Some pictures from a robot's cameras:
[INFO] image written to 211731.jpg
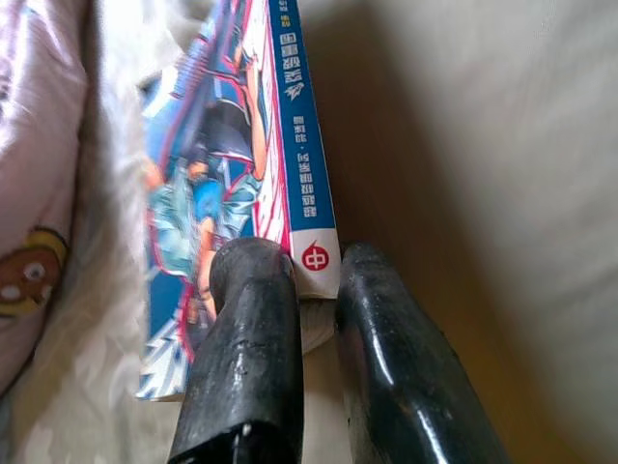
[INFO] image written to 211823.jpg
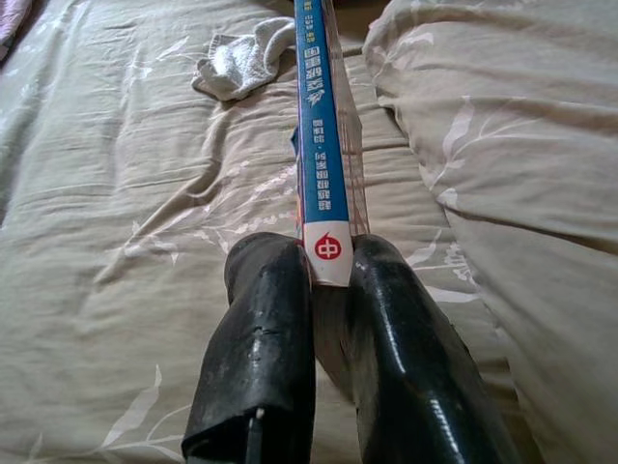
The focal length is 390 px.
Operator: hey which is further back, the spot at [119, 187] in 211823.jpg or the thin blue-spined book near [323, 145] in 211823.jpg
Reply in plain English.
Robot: From the camera's viewpoint, the farther of the spot at [119, 187] in 211823.jpg and the thin blue-spined book near [323, 145] in 211823.jpg is the spot at [119, 187] in 211823.jpg.
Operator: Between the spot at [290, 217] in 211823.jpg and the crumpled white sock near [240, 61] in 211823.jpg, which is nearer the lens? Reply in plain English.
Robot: Between the spot at [290, 217] in 211823.jpg and the crumpled white sock near [240, 61] in 211823.jpg, the nearer to the camera turns out to be the spot at [290, 217] in 211823.jpg.
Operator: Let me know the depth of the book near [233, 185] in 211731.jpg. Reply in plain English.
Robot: From the lens, the book near [233, 185] in 211731.jpg is about 165 millimeters away.
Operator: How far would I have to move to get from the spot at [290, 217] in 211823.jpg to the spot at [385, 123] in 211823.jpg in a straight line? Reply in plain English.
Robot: The real-world distance between the spot at [290, 217] in 211823.jpg and the spot at [385, 123] in 211823.jpg is approximately 187 millimeters.
